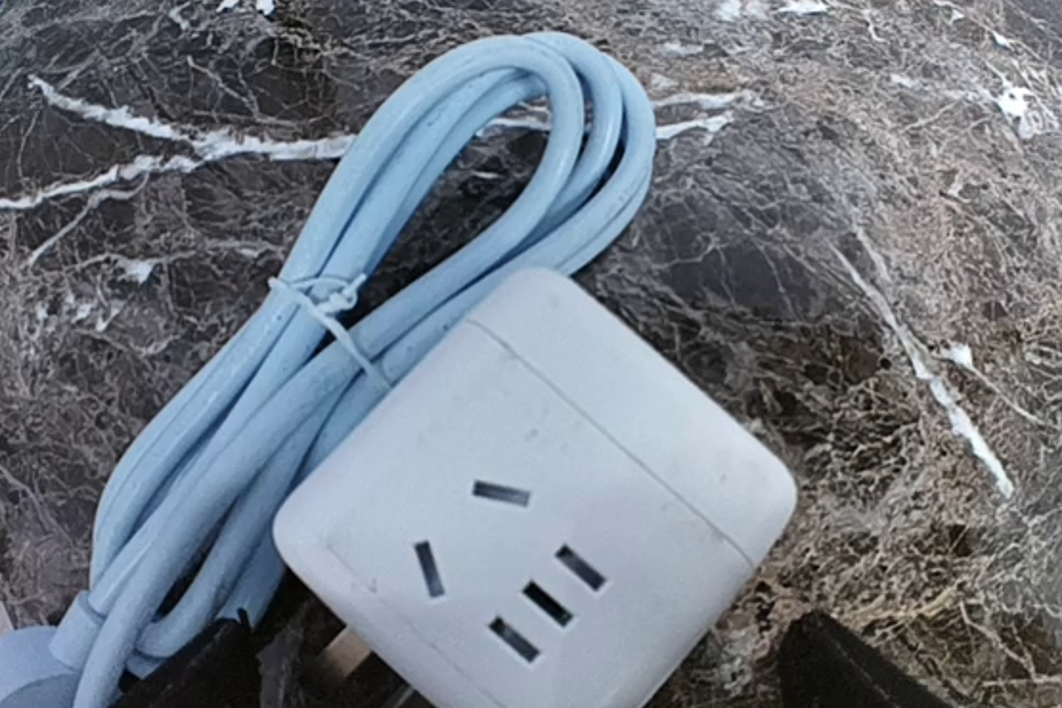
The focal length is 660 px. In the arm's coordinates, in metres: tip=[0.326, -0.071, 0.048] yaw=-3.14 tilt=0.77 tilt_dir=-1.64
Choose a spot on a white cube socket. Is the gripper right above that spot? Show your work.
White cube socket: pixel (550, 523)
Spot straight below the gripper: (530, 662)
Error right in the picture ≈ 0.001 m
Error up in the picture ≈ 0.022 m
Picture right, in the arm's axes = (cos(yaw), sin(yaw)) = (cos(-3.14), sin(-3.14)) = (-1.000, -0.002)
Picture up, in the arm's axes = (-sin(yaw), cos(yaw)) = (0.002, -1.000)
Move = error right × picture right + error up × picture up = 0.001 × (-1.000, -0.002) + 0.022 × (0.002, -1.000) = (-0.001, -0.022) m
Goal = tip + move = (0.326, -0.071) + (-0.001, -0.022) = (0.325, -0.093) m
Distance to move = √((-0.001)² + (-0.022)²) = 0.022 m
Lined up (within 0.02 m)? 0.022 ≥ 0.02, so no
